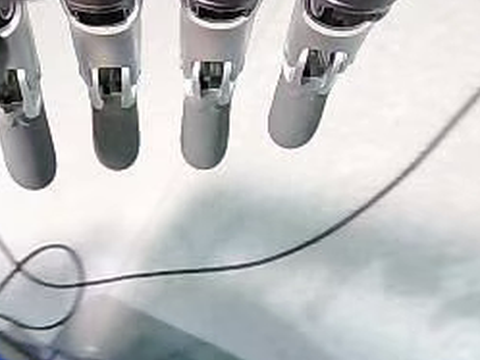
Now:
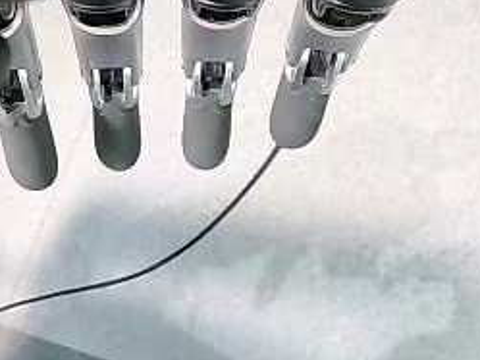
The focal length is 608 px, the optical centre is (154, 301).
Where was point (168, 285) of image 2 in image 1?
[285, 278]
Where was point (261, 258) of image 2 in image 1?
[388, 263]
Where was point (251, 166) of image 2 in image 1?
[393, 167]
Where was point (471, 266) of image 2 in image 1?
out of view
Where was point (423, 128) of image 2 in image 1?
out of view
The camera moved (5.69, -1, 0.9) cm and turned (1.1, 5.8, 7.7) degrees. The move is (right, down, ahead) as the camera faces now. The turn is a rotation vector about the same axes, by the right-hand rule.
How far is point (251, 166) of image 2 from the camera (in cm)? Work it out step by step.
In image 1: (393, 167)
Lens distortion: small
With the camera's turn undone = (393, 167) rotated by (-1.1, -5.8, -7.7) degrees = (305, 158)
Parallax in x = 305 - 251 = 54 px
Pixels from centre = 305 - 154 = 151 px
Depth = (focal length * move right - pixels from centre * move ahead) / parallax = (608 * 5.69 - 151 * 0.9) / 54 = (3459.52 - 135.9) / 54 = 3323.62 / 54 = 61.5 cm
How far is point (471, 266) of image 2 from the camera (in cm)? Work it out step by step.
In image 1: out of view, so can't triangulate
Estimated depth ~ 50.9 cm
